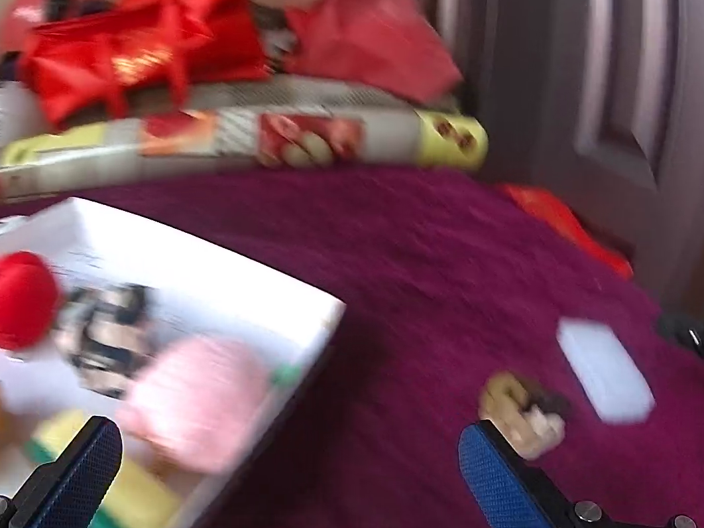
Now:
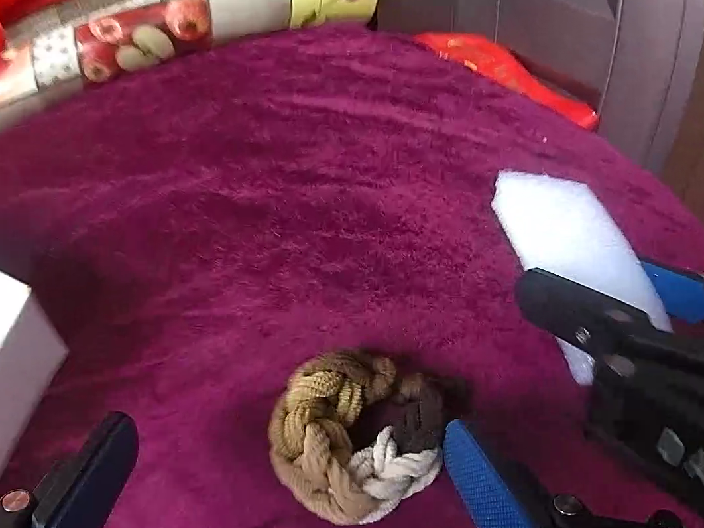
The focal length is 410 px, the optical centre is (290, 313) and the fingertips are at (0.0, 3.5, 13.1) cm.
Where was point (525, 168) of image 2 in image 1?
[586, 304]
